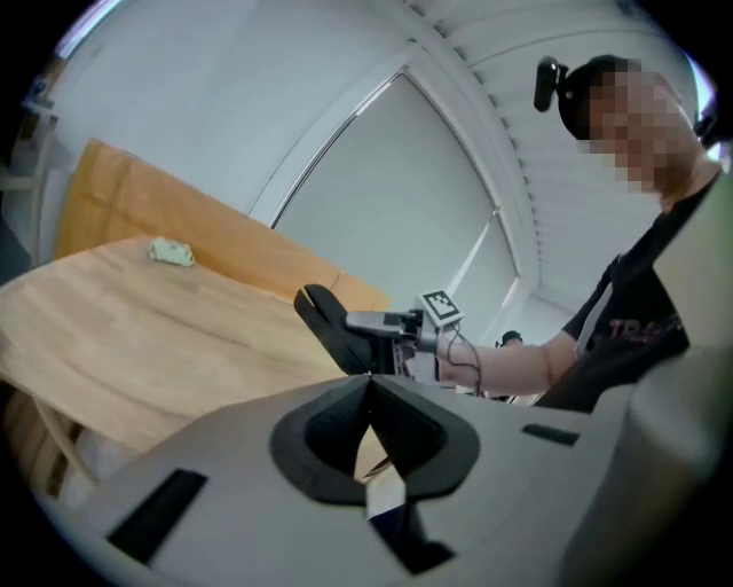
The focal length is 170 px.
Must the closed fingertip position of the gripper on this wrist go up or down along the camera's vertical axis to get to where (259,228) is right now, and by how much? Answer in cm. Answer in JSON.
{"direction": "up", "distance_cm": 31.9}

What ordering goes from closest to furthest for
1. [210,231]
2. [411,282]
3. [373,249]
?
1. [210,231]
2. [373,249]
3. [411,282]

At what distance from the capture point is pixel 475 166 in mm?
1393

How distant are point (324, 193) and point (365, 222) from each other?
32.5cm

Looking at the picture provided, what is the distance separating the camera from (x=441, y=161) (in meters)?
1.208

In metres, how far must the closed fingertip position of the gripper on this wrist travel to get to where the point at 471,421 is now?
0.069

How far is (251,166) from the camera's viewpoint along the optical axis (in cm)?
56.5

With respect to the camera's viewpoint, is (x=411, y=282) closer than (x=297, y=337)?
No

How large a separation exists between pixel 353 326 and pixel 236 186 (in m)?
0.805

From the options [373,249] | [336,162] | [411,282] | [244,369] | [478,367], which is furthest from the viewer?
[411,282]

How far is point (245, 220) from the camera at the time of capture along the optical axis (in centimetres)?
60.5

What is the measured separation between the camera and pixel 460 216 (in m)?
1.516

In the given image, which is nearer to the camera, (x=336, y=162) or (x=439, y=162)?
(x=336, y=162)

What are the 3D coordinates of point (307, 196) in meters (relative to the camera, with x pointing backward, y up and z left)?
(-0.869, 0.528, 0.332)

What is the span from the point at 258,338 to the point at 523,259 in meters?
3.712

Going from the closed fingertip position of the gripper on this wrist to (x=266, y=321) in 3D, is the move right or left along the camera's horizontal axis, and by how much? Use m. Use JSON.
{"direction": "left", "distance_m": 0.350}

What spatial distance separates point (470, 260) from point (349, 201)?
61.03 inches

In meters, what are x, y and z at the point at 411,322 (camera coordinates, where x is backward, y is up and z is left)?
(-0.254, -0.048, -0.068)

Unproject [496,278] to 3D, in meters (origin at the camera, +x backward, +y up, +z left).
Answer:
(-2.338, 0.201, -2.029)

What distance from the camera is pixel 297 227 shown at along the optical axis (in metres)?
0.904

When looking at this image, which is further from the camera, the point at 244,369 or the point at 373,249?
the point at 373,249

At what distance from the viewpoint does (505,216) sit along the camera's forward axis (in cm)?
183.6

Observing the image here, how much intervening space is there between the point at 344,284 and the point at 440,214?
1.090 meters

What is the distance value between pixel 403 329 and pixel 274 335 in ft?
1.422

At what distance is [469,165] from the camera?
1368 millimetres

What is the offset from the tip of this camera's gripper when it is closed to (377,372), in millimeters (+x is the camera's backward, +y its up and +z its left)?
(-142, -72, -8)

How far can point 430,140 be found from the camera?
109.1cm
